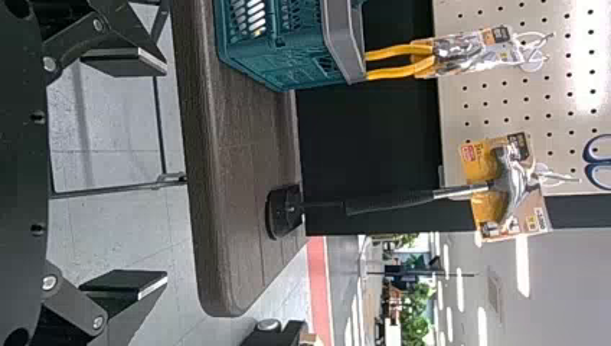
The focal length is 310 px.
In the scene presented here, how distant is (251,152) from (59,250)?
79.7cm

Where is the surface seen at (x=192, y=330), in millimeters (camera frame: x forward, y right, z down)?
(1374, -522, 705)

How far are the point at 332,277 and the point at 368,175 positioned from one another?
2.901 meters

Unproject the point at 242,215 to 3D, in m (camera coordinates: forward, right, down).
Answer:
(0.404, -0.087, 0.057)

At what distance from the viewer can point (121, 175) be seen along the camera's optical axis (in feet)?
3.509

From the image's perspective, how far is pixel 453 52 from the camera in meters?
0.427

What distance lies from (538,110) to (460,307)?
435.9 cm

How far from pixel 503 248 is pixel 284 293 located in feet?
8.345

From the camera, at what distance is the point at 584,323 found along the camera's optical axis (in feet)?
8.238

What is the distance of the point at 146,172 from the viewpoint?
1172mm

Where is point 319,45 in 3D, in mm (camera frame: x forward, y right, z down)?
(356, 10, -144)

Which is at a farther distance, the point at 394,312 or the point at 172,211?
the point at 394,312

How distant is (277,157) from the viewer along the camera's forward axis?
1.762 feet

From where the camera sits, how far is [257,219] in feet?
1.459

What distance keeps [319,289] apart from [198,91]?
3015mm

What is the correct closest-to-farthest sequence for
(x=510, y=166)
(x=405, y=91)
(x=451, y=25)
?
(x=510, y=166), (x=451, y=25), (x=405, y=91)

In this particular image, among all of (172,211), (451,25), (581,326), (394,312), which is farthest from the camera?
(394,312)

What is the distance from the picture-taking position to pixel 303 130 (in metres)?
0.618

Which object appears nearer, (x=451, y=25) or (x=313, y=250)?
(x=451, y=25)

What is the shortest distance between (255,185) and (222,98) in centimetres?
13.2

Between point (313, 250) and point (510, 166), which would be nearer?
point (510, 166)

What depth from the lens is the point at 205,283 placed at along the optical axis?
1.175 feet

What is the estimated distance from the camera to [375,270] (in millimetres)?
4389
